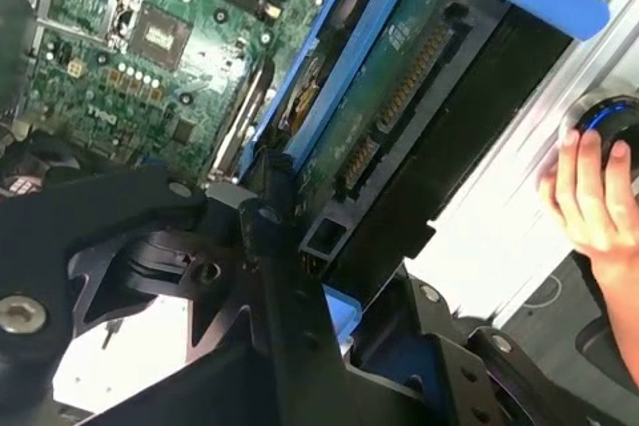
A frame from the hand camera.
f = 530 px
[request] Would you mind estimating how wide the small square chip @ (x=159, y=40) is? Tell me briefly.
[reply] To fit around the small square chip @ (x=159, y=40), the fingers should spread 1.6 inches.
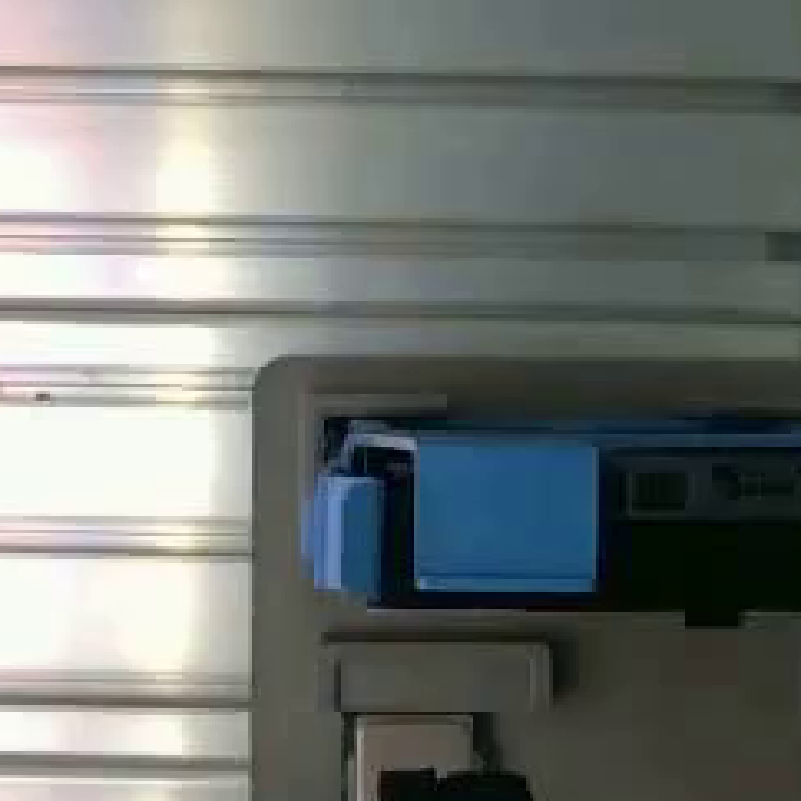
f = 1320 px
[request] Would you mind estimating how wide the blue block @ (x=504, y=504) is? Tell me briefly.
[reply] To fit around the blue block @ (x=504, y=504), the fingers should spread 1.0 inches.
